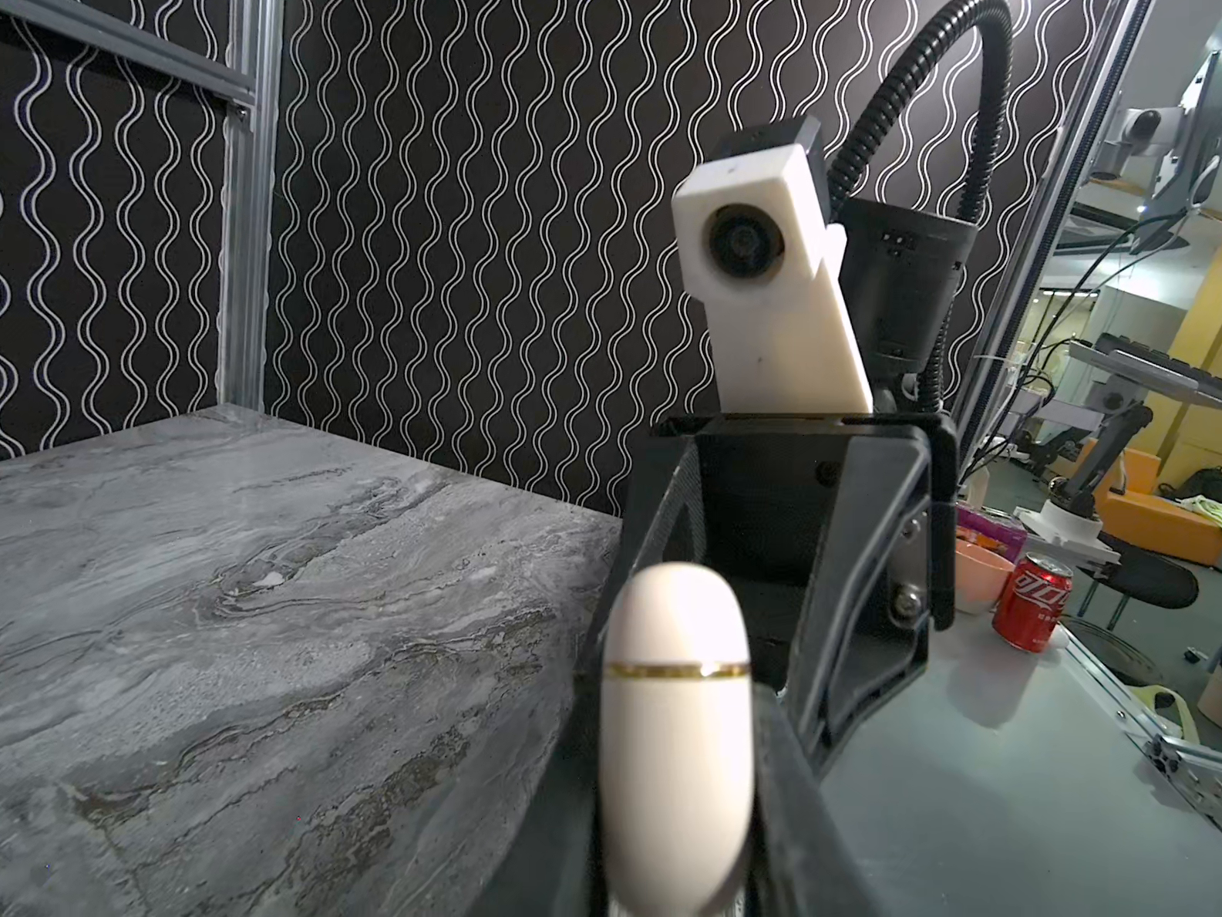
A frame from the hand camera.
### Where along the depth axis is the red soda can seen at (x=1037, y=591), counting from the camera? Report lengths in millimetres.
681 millimetres

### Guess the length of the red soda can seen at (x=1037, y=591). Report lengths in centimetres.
12 centimetres

